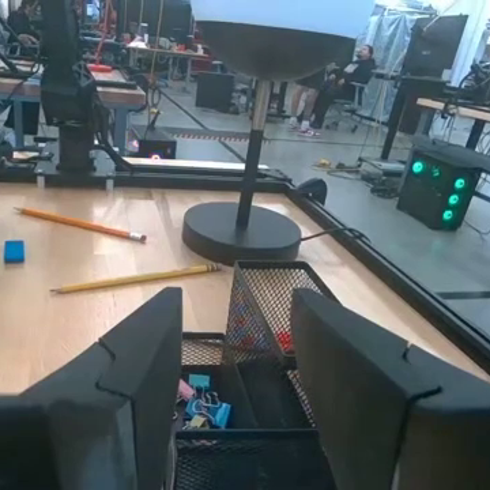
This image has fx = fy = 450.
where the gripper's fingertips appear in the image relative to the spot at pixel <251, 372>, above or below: Above.
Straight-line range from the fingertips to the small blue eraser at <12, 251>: 42.3 cm.
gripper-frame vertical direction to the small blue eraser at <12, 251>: Down.
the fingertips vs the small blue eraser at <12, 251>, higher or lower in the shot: Lower.
